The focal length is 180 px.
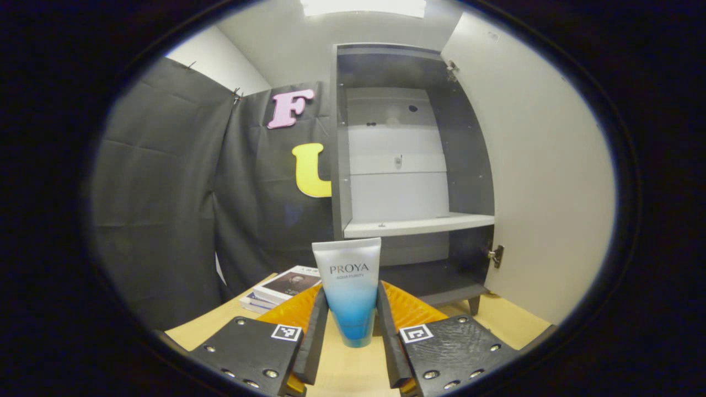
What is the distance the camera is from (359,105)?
283 millimetres

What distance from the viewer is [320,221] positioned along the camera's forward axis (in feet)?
1.29

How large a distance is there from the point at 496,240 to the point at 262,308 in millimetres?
328

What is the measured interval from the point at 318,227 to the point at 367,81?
368 millimetres

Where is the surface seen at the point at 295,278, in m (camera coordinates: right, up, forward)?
(-0.090, -0.141, 0.248)

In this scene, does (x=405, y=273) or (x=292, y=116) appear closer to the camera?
(x=405, y=273)

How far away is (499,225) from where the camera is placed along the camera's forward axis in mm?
138

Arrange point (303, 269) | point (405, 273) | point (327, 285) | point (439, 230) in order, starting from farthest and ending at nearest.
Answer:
point (303, 269) → point (405, 273) → point (439, 230) → point (327, 285)

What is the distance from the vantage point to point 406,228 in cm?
14.6

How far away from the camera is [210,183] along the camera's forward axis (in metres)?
0.38

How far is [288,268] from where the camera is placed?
39.0 cm

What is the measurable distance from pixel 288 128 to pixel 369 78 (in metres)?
0.27

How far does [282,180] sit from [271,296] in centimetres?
29.9

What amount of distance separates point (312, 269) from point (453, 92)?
416mm

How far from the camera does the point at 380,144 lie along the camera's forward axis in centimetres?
28.4

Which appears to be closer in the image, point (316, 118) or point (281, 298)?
point (281, 298)

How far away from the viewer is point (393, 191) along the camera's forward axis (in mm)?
278

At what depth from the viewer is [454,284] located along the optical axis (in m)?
0.17

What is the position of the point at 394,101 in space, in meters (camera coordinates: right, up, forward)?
(0.084, 0.221, 0.287)

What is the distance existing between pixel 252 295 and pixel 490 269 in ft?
1.07

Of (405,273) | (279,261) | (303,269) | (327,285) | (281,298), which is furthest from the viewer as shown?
(279,261)

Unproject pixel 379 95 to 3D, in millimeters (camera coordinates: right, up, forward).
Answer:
(55, 235, 285)

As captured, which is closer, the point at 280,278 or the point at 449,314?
the point at 449,314
